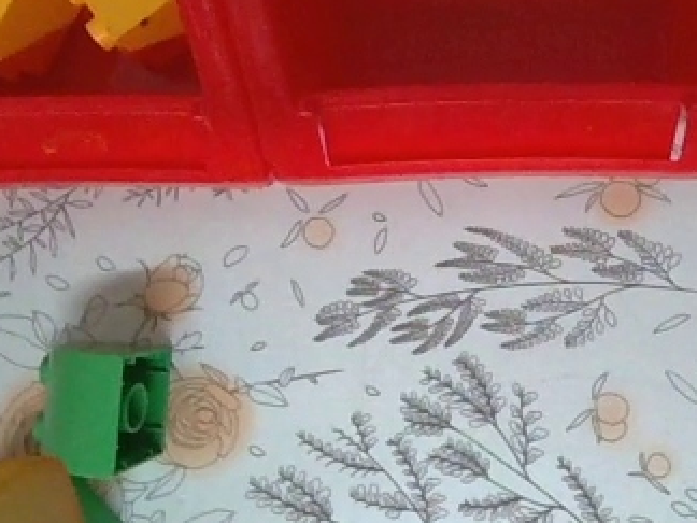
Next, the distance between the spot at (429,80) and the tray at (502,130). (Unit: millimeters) 48 millimeters
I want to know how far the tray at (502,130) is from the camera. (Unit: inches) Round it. 8 inches
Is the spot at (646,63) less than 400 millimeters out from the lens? yes
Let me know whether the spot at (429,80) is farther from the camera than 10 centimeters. yes
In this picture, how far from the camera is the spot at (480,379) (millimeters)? 244 millimeters
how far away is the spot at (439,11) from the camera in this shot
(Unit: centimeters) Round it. 25 centimeters
